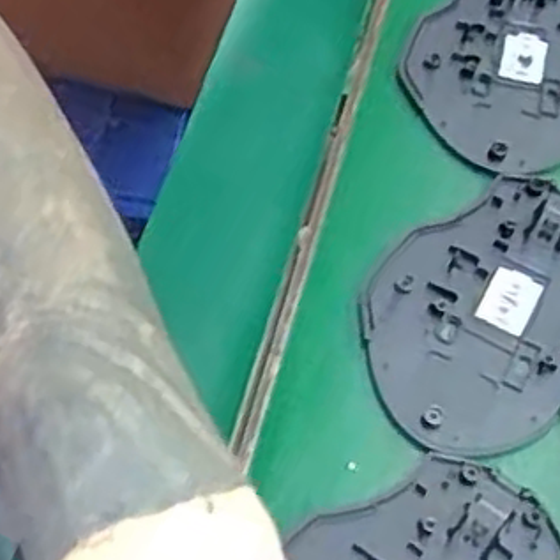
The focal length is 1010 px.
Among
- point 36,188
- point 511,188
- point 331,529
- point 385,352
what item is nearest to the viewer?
point 36,188

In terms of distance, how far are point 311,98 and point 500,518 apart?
17.6 centimetres

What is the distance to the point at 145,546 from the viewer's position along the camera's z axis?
0.711ft

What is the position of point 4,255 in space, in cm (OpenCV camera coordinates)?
(-6.9, -0.6, 25.6)

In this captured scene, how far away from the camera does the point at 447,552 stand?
0.964 ft

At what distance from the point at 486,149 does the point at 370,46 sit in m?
0.067

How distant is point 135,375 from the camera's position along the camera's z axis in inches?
9.61

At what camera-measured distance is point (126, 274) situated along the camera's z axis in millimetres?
270

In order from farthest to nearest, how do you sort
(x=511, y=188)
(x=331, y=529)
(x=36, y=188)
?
1. (x=511, y=188)
2. (x=331, y=529)
3. (x=36, y=188)

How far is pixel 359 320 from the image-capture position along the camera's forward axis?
13.13 inches

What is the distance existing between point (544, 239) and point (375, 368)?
0.262 ft

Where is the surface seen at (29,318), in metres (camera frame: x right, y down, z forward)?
(-0.061, 0.009, 0.246)

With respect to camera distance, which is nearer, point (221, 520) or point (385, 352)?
point (221, 520)

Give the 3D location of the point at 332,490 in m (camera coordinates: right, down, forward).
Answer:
(0.016, 0.063, 0.304)

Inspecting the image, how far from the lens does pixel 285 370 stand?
1.091ft

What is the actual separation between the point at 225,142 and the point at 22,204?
0.494 feet

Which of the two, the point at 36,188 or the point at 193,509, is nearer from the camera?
the point at 193,509

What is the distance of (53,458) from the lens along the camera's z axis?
0.741ft

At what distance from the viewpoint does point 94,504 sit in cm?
22.0

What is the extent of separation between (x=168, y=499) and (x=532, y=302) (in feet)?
0.539

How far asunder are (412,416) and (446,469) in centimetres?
2.0

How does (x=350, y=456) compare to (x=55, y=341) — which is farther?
(x=350, y=456)

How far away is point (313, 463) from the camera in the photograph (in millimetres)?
309
